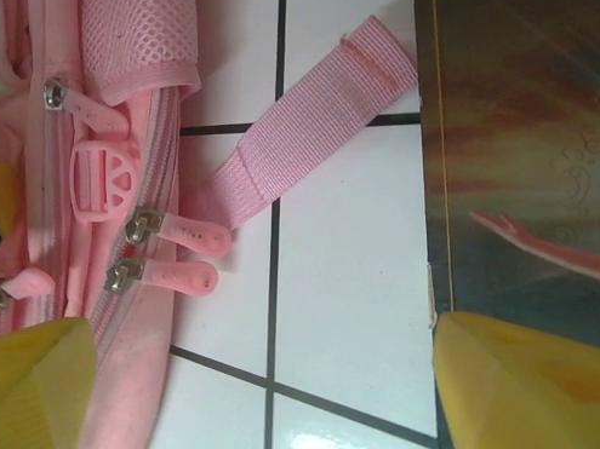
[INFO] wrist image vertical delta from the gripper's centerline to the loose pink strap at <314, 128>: Up: 0.4 centimeters.
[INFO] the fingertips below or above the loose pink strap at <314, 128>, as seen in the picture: Below.
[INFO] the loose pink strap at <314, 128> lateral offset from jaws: Right: 2.0 centimeters.
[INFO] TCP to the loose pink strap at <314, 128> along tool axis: 9.7 centimeters.
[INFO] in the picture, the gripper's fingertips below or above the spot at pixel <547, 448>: Above.
